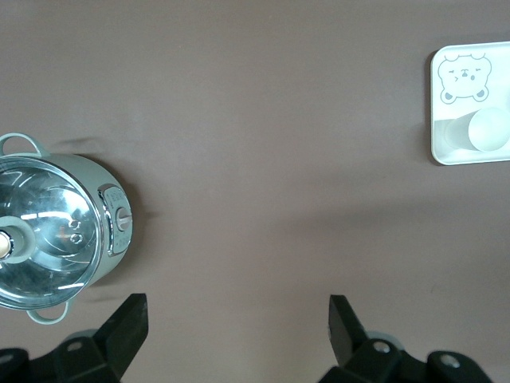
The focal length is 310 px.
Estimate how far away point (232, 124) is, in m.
0.591
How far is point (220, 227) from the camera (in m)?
0.615
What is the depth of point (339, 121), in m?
0.594
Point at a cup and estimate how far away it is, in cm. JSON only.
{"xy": [482, 131], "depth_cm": 51.8}
